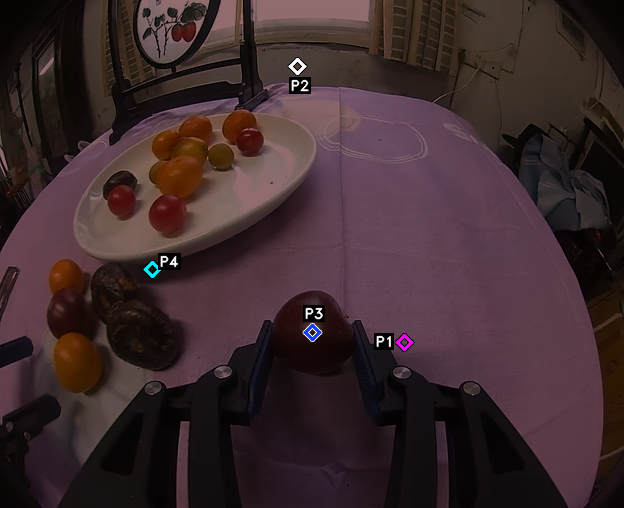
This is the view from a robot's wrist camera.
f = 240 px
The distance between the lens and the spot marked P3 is 97 mm.
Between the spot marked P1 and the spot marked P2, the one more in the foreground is the spot marked P1.
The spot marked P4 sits 150 mm from the camera.
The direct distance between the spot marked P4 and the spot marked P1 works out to 178 mm.
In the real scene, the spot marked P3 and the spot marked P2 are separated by 1083 mm, point to point.
